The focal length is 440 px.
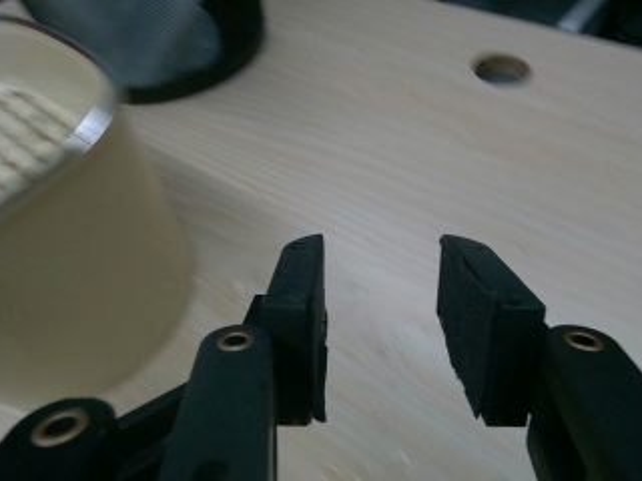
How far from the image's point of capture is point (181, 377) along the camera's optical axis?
23.6 centimetres

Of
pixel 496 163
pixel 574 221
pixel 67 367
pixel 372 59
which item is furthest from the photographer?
pixel 372 59

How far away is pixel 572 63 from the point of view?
14.45 inches

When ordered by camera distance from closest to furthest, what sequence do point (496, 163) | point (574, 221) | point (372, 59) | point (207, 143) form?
point (574, 221), point (496, 163), point (207, 143), point (372, 59)

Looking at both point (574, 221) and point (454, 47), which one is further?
point (454, 47)

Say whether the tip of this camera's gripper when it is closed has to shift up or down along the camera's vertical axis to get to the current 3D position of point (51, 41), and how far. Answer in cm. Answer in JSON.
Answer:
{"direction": "up", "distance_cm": 9.4}

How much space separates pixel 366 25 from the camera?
43.2 centimetres

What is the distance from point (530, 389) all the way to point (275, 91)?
0.350 metres

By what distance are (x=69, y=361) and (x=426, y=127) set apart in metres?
0.276

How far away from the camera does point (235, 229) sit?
0.292 metres

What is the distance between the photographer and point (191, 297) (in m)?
0.265

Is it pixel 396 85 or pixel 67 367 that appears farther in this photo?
pixel 396 85

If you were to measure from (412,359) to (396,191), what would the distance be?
0.120 m

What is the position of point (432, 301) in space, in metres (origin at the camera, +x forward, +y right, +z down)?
(0.247, 0.064, 0.035)

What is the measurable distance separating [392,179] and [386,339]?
12.0 cm

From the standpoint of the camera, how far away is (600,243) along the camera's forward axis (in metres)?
0.259

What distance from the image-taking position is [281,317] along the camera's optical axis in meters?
0.074

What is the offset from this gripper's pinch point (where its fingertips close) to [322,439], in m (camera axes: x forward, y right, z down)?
(0.099, -0.014, 0.090)

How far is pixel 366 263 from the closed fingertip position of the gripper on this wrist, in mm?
156

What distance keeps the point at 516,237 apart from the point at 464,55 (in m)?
0.205

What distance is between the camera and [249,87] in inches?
15.18

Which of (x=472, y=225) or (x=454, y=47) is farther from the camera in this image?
(x=454, y=47)

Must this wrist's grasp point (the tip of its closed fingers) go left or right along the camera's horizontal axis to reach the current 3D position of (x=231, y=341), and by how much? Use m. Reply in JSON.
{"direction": "left", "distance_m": 0.030}

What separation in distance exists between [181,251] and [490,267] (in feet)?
0.711

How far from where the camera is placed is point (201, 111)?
1.217ft

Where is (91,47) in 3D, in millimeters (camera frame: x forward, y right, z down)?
(349, -179, -152)

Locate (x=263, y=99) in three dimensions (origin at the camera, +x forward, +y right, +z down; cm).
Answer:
(37.4, -4.8, -12.0)
